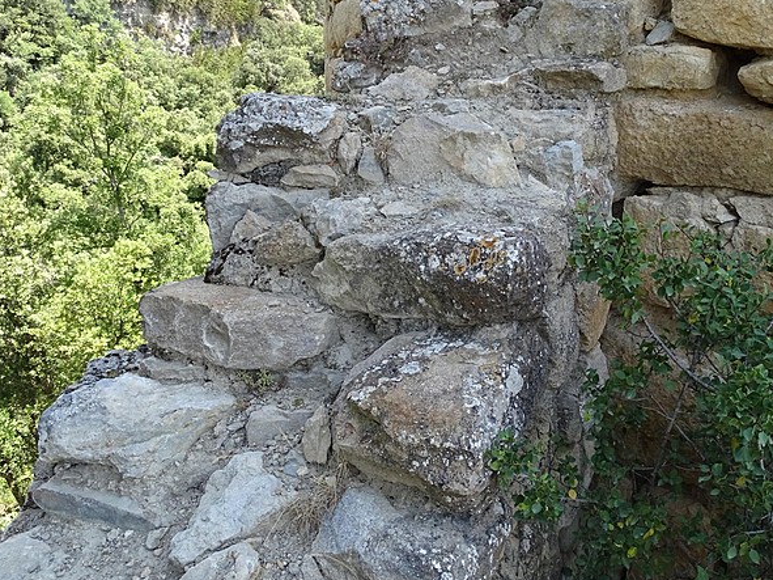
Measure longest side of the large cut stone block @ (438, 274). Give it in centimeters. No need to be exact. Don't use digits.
forty-eight centimetres

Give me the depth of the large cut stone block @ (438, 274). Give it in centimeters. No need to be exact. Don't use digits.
one hundred forty-seven centimetres

